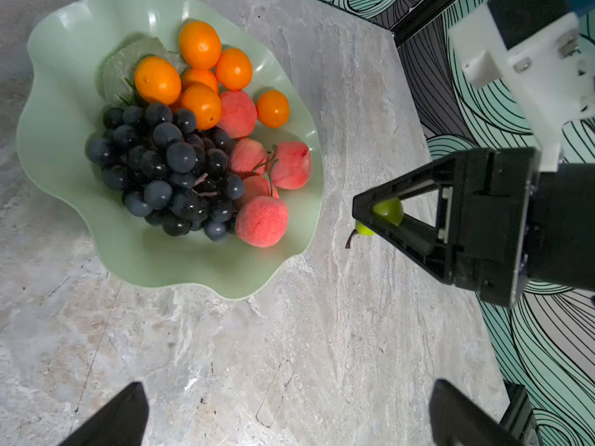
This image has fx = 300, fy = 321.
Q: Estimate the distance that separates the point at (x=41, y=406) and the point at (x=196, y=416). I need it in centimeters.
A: My estimate is 10.1 cm.
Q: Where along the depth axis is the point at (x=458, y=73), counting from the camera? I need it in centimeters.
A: Estimated at 60.5 cm.
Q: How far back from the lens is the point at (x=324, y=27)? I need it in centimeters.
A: 46.8 cm from the camera.
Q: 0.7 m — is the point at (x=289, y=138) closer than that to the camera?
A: Yes.
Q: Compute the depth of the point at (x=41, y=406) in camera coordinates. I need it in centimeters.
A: Roughly 17.9 cm.
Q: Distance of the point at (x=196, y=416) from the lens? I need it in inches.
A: Its depth is about 9.1 in.
